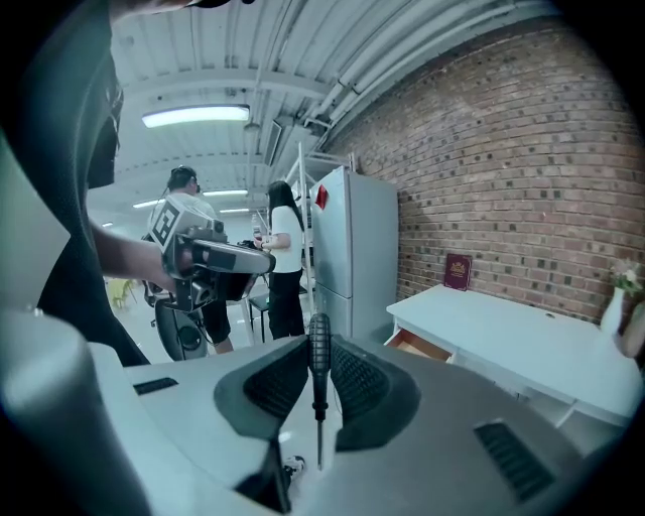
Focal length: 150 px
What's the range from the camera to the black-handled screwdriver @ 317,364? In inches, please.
3.9 inches

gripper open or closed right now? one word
Closed

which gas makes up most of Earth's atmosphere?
Nitrogen, about 78%

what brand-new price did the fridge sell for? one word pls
Unknown

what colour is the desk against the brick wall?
It's white

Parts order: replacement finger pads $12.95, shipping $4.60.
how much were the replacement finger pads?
$12.95

